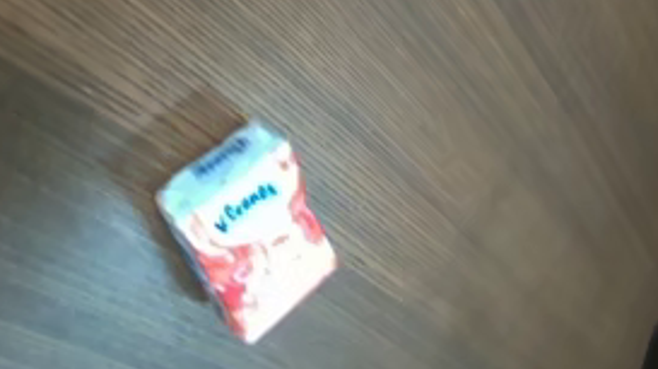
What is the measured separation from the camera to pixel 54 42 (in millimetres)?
244

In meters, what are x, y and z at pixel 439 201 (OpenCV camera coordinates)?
(0.058, 0.008, 0.428)

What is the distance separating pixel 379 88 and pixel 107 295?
152 millimetres

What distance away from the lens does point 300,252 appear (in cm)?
31.8

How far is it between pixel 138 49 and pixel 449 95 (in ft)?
0.604

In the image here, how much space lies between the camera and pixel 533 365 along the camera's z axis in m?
0.579

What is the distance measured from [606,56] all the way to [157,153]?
1.053 feet

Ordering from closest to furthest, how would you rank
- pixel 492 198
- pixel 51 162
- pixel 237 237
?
pixel 51 162
pixel 237 237
pixel 492 198

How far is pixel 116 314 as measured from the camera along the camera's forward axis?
0.304 meters

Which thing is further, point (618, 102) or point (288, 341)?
point (618, 102)

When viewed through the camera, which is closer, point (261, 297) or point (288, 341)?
point (261, 297)

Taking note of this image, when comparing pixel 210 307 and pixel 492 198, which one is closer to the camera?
pixel 210 307

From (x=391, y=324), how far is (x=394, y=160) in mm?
101

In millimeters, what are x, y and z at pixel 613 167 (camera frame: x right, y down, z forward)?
(193, -13, 558)

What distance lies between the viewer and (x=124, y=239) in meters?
0.294

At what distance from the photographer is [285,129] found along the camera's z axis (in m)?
0.330

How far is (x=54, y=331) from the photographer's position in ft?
0.940

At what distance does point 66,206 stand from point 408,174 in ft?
0.606

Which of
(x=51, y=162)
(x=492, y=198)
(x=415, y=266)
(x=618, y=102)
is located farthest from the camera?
(x=618, y=102)

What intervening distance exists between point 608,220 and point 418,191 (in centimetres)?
22.9

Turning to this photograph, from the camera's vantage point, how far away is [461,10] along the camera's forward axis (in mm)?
383

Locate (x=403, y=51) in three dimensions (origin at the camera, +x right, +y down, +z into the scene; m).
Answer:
(0.034, -0.062, 0.364)

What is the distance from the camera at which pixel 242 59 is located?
11.82 inches
